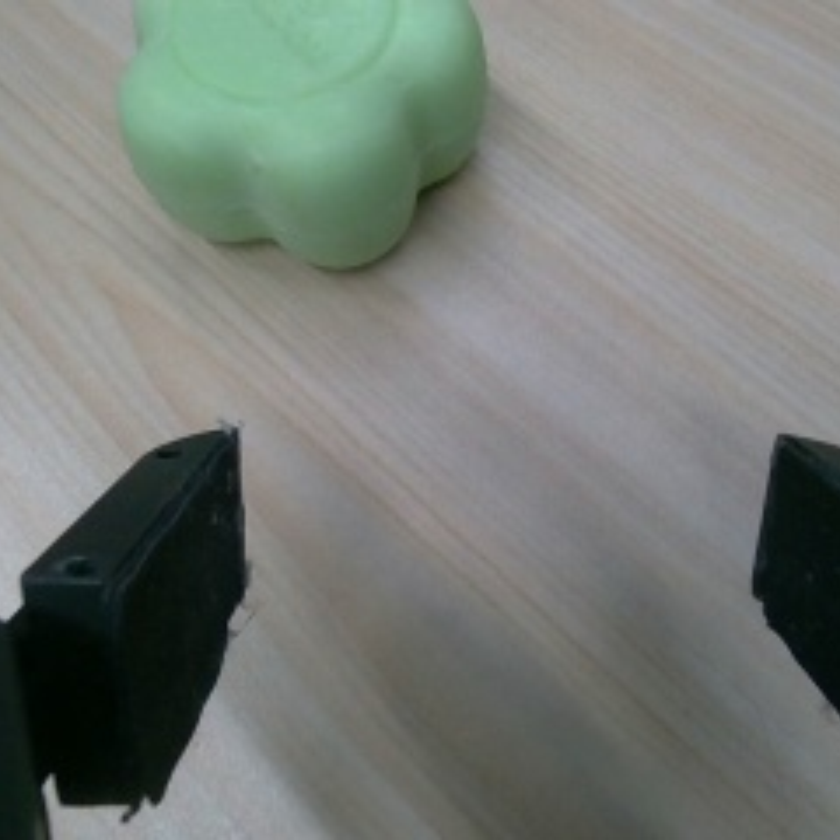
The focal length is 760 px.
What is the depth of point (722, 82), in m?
0.163
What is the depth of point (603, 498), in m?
0.134
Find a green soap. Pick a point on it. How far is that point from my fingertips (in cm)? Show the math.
Where the fingertips would meet: at (486, 463), depth ≈ 11.2 cm
Green soap: at (306, 117), depth ≈ 12.1 cm
Ahead = object depth − fingertip depth = 12.1 − 11.2 = 0.9 cm
Right of the fingertips ≈ -2.8 cm
Down from the fingertips ≈ -5.5 cm
Distance = √(ahead² + right² + down²) = √(0.9² + (-2.8)² + (-5.5)²) = 6.2 cm
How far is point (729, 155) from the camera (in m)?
0.157
